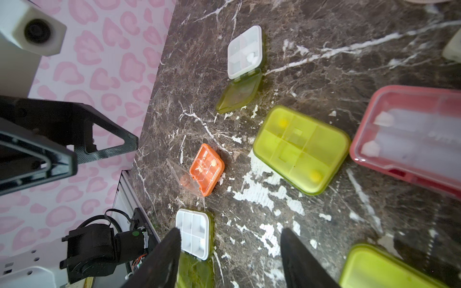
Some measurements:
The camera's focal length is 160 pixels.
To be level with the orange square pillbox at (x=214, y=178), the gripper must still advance 15.2 centimetres.
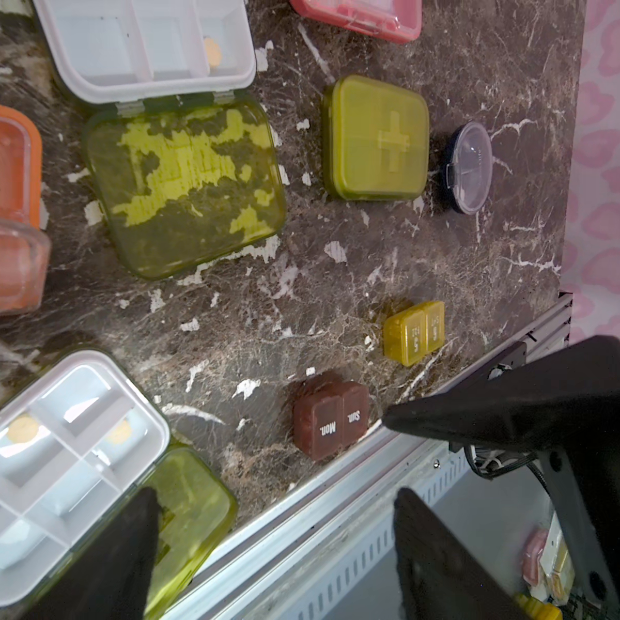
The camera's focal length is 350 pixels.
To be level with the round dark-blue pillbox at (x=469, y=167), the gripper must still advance 26.9 centimetres.
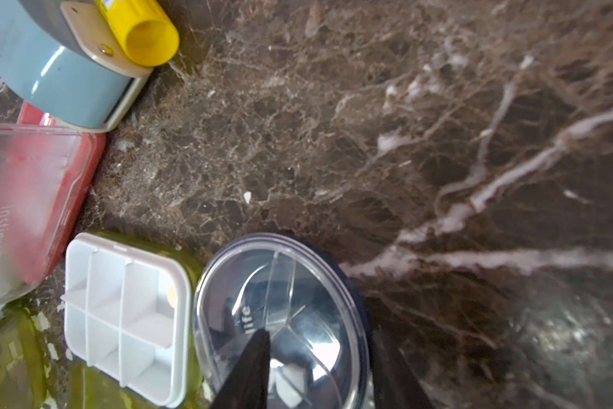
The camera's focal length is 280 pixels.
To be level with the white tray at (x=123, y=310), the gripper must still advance 3.2 centimetres.
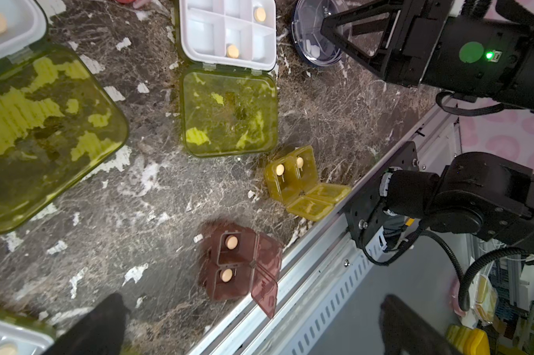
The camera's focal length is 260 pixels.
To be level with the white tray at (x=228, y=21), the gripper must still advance 17.5 centimetres.
